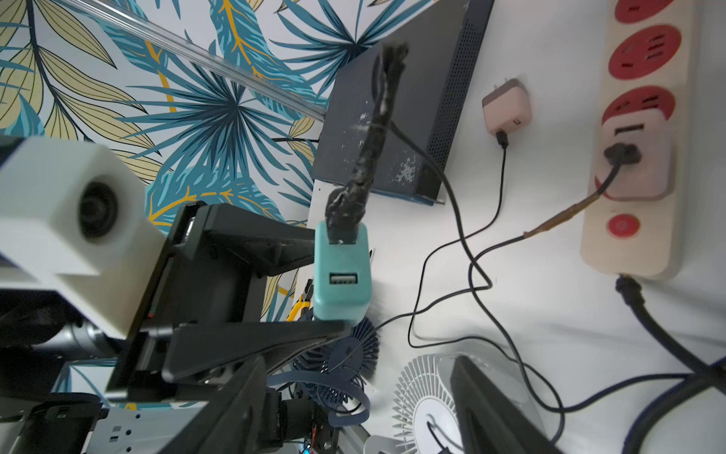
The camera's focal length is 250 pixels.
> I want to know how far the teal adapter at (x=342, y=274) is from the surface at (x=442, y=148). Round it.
They're about 30 cm apart.
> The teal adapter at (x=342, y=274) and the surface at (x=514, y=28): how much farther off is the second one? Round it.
The surface at (x=514, y=28) is farther by 21 cm.
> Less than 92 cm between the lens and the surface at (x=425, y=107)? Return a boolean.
True
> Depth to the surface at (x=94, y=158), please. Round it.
About 8 cm.
